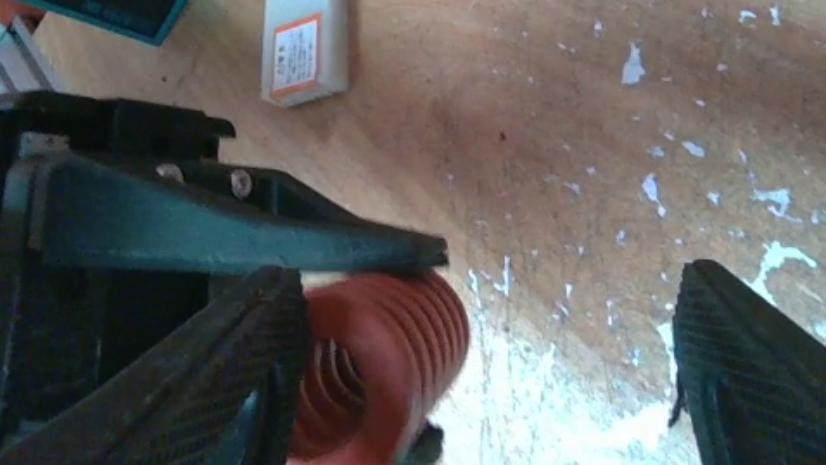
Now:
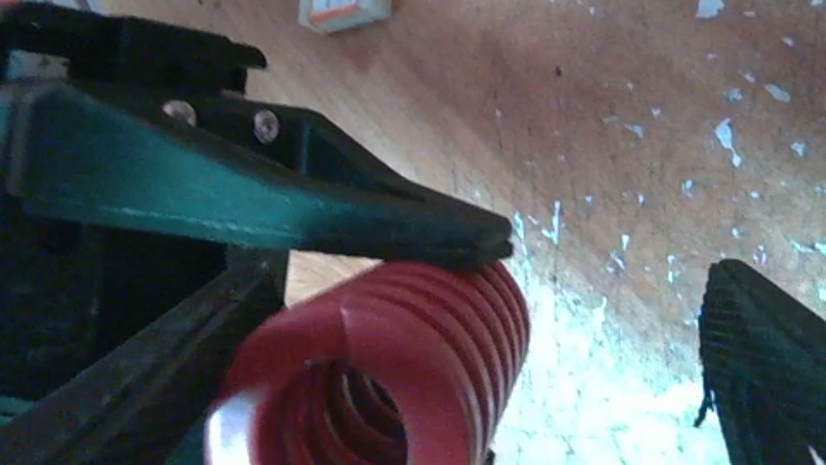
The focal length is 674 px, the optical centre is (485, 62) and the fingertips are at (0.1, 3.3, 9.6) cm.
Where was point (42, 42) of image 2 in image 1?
[48, 124]
